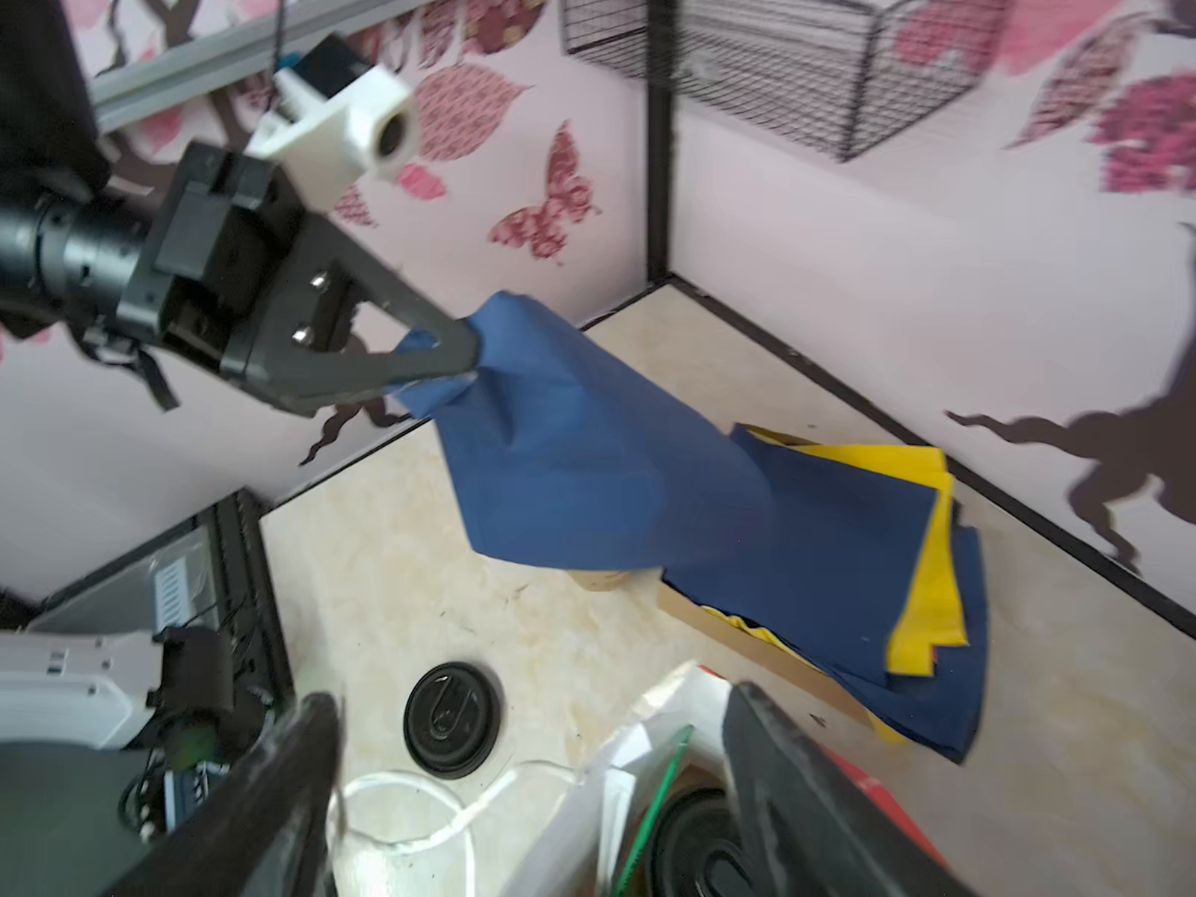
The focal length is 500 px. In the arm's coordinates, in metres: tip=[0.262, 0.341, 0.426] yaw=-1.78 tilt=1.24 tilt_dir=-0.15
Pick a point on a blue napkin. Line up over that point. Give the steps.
Blue napkin: at (596, 478)
Going straight down, the gripper lands at: (599, 866)
Gap right in the image ≈ 0.021 m
Gap up in the image ≈ 0.115 m
Image right, in the arm's axes = (cos(yaw), sin(yaw)) = (cos(-1.78), sin(-1.78)) = (-0.208, -0.978)
Image up, in the arm's axes = (-sin(yaw), cos(yaw)) = (0.978, -0.208)
Move = gap right * image right + gap up * image up = 0.021 * (-0.208, -0.978) + 0.115 * (0.978, -0.208) = (0.108, -0.044) m
Goal = tip + move = (0.262, 0.341) + (0.108, -0.044) = (0.370, 0.297) m
Length of the move = sqrt(0.108^2 + (-0.044)^2) = 0.117 m
Lined up to begin with (within 0.02 m)? 0.117 >= 0.02, so no
